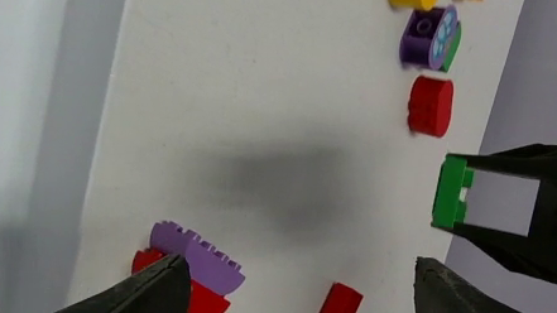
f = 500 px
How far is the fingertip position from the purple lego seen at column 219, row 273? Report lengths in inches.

6.6

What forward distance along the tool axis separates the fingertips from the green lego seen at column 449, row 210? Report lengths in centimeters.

7.5

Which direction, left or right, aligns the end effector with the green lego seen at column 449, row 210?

right

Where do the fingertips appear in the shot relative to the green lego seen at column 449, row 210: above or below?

below

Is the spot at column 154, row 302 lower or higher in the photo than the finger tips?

lower

